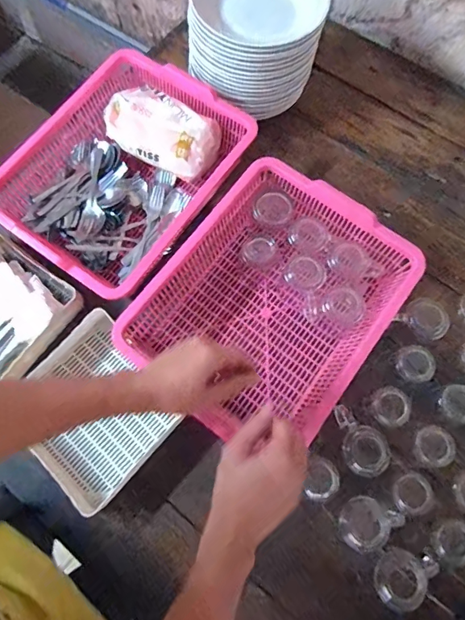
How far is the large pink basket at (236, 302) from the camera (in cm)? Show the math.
Opposite edges: (364, 205), (198, 419)
Physical size ≈ 42.1 cm
Apparent size = √((364 - 198)² + (419 - 205)²) = 271 px
Focal length ≈ 440 px
Depth = focal length × physical size / apparent size = 440 × 42.1 / 271 = 68.4 cm
